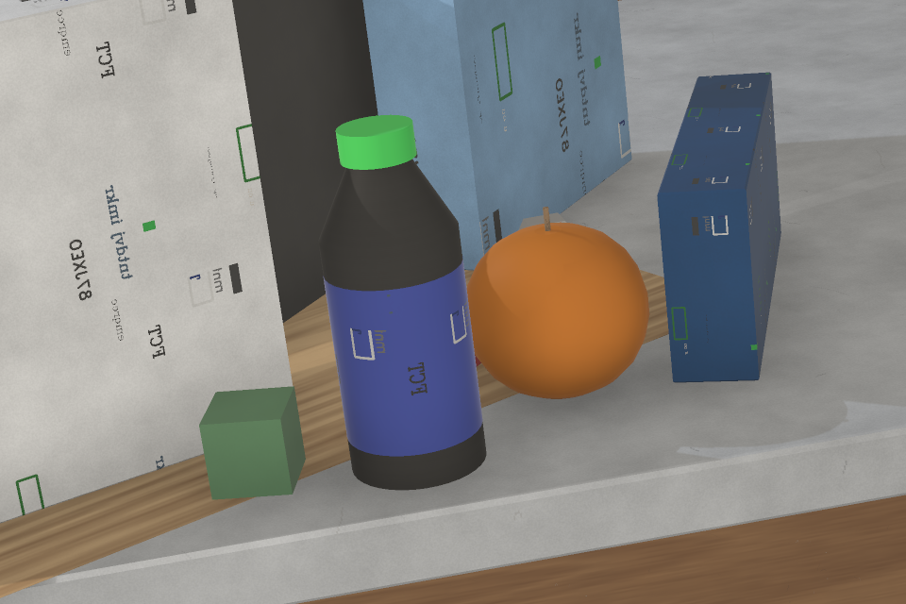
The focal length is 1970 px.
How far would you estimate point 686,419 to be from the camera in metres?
0.816

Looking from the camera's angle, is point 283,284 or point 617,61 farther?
point 617,61

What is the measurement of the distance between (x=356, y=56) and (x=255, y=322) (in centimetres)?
23.6

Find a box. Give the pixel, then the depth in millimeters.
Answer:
(721, 229), 823 millimeters

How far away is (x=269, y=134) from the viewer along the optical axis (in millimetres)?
959

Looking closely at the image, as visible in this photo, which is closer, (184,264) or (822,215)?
(184,264)

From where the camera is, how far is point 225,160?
81.1cm

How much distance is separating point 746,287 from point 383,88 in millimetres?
258

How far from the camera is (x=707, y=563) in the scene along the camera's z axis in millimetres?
1783

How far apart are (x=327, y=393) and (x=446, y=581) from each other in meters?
0.887

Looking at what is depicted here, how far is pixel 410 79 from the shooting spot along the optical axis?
99.6cm

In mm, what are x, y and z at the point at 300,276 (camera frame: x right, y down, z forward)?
(-77, -13, 992)

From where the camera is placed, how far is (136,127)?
78.7cm

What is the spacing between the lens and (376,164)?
750 millimetres

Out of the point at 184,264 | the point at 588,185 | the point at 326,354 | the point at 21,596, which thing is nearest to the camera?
the point at 21,596

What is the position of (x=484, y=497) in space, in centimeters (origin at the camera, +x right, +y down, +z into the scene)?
(1.2, 7.7, 76.9)

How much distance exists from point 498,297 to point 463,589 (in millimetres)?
970

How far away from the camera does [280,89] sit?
965 mm
